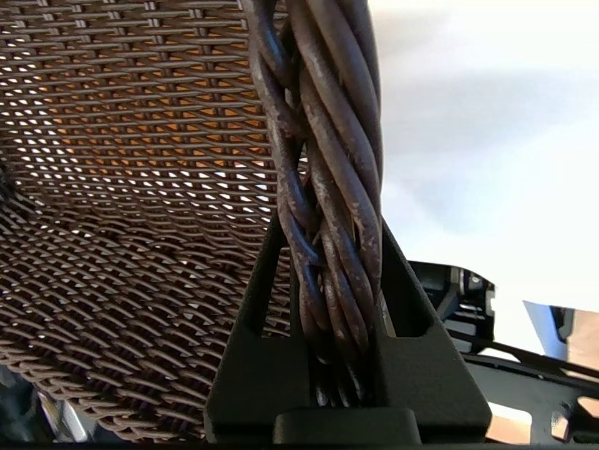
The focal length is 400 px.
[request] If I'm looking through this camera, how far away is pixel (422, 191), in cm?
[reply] I'd estimate 36.5 cm.
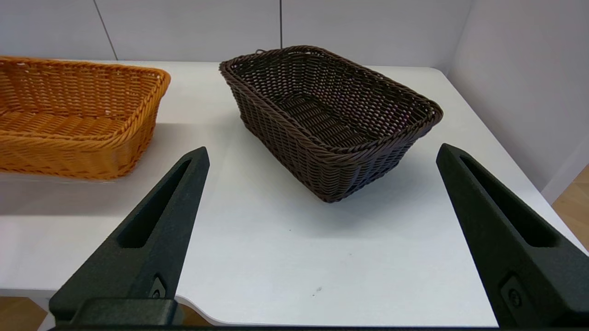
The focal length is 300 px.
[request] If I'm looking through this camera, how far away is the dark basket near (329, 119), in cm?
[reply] I'd estimate 51.6 cm.
